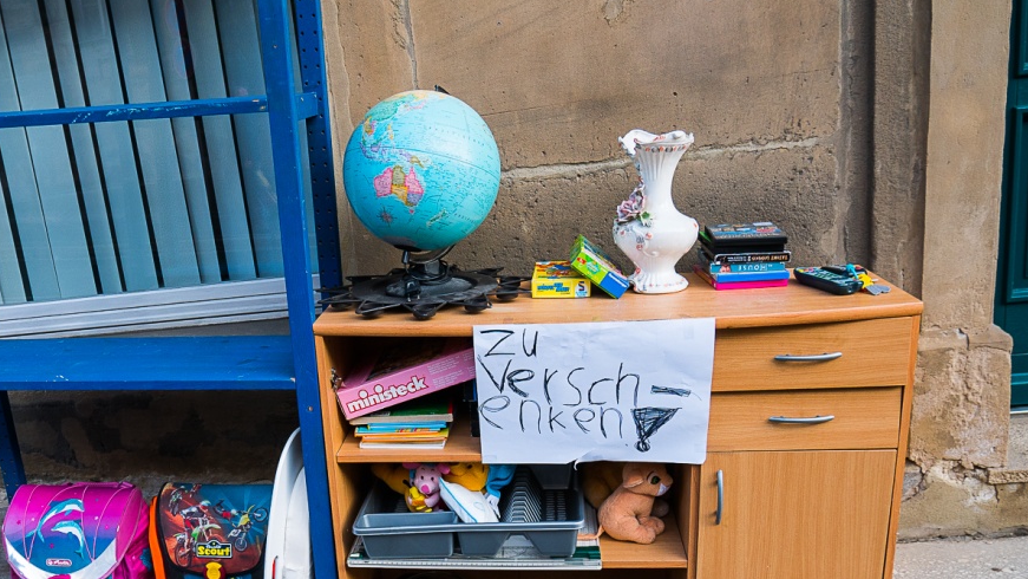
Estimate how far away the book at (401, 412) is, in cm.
239.6
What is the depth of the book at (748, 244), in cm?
230.3
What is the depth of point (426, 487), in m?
2.512
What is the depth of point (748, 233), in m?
2.336
